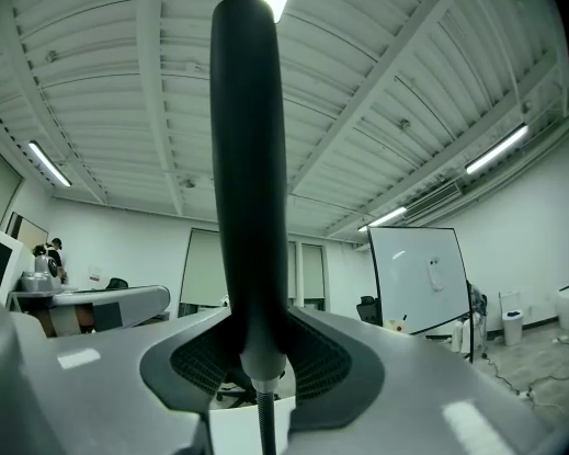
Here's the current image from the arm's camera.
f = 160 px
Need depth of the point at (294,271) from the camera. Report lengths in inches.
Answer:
149 in
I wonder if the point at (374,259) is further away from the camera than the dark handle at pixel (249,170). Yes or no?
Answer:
Yes
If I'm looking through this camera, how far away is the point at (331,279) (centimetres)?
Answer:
393 cm
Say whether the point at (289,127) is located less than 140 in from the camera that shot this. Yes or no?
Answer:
Yes
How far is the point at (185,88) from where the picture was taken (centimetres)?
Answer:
110 cm
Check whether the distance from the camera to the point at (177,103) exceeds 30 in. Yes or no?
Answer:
Yes
